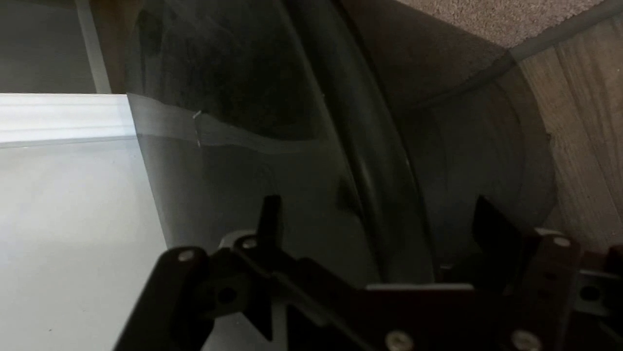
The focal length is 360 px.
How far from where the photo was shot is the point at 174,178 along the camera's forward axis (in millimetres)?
310

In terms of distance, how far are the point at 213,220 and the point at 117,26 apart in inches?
88.57

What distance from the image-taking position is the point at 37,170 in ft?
1.284

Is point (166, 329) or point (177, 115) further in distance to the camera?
point (177, 115)

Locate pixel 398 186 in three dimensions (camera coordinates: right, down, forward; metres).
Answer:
(0.039, 0.005, 0.164)

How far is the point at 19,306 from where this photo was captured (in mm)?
349

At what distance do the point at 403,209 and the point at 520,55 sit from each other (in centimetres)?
61.7

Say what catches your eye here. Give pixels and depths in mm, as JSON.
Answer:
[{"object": "glossy lid", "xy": [302, 204], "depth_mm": 193}, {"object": "pale wall", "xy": [73, 219], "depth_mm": 399}]

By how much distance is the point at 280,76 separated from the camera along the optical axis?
0.613 ft

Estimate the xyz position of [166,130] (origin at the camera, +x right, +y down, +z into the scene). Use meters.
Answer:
(-0.124, -0.039, 0.302)

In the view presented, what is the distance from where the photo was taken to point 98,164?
43.1 centimetres

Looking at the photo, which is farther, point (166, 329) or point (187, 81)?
point (187, 81)

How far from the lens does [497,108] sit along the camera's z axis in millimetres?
567

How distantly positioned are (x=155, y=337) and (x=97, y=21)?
278.5 cm

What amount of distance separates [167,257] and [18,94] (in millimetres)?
423

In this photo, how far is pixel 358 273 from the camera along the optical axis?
17.4 centimetres

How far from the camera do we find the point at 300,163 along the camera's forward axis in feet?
0.618

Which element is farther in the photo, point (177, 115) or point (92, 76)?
point (92, 76)
